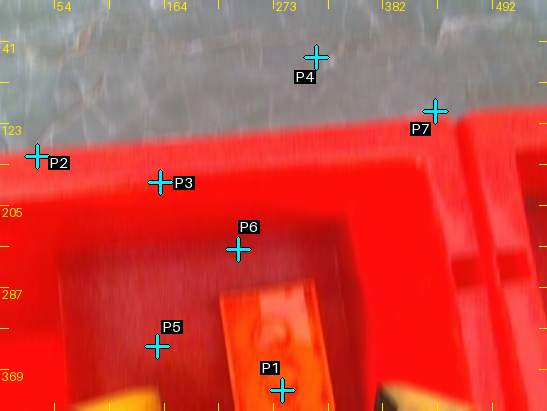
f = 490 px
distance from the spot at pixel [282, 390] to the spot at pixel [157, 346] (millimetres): 45
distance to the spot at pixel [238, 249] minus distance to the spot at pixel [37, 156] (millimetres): 78
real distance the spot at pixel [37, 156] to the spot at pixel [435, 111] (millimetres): 153
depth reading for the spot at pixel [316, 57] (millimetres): 195
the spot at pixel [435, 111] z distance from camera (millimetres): 197
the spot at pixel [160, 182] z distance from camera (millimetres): 99
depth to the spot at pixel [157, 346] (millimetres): 163
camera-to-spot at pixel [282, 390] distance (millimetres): 153
